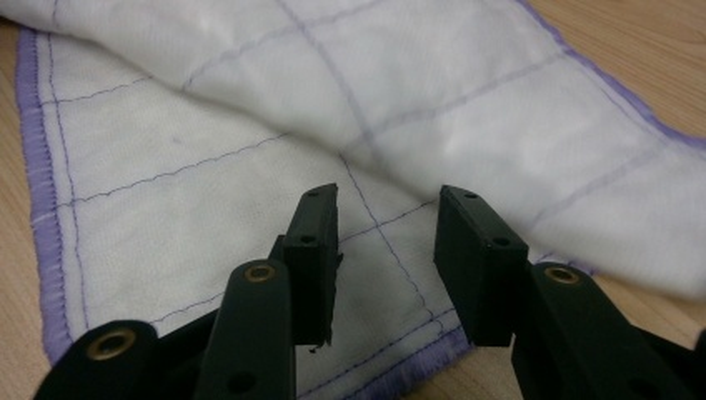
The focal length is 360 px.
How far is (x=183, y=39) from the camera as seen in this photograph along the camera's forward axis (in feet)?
0.46

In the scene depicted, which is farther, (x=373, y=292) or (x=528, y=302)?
(x=373, y=292)

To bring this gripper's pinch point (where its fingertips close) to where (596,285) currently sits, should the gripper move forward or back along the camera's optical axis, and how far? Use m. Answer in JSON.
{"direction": "back", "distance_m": 0.046}

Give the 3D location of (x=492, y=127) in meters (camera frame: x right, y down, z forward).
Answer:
(0.045, -0.023, 0.115)

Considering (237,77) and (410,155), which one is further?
(237,77)

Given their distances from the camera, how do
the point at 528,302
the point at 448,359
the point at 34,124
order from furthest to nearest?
1. the point at 34,124
2. the point at 448,359
3. the point at 528,302

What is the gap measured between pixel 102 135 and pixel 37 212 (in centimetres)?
3.3

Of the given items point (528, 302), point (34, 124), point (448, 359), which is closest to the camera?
point (528, 302)

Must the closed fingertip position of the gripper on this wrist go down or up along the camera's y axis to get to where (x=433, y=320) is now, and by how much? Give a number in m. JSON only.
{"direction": "down", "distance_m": 0.026}

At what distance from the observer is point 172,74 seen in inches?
5.55

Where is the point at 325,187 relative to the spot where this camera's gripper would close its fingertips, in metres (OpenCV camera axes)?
(-0.016, -0.012, -0.015)

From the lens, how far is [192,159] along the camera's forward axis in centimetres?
12.8

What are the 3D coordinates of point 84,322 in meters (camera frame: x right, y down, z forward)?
(-0.074, 0.034, 0.099)

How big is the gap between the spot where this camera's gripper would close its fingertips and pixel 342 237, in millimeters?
13

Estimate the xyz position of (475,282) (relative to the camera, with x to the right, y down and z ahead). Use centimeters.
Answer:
(2.6, 1.7, 7.5)

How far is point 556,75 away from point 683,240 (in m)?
0.07

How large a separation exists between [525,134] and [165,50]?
0.14 meters

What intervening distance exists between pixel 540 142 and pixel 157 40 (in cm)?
14.8

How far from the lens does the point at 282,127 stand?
13.3cm

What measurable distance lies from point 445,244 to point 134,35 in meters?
0.15

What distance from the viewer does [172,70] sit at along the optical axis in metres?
0.14

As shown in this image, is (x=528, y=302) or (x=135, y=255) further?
(x=135, y=255)

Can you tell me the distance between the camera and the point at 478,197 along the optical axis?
9.1 centimetres

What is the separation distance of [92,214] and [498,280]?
119mm

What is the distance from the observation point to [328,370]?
3.85 inches

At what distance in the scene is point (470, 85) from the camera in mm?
136

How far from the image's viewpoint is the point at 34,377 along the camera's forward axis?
0.09 metres
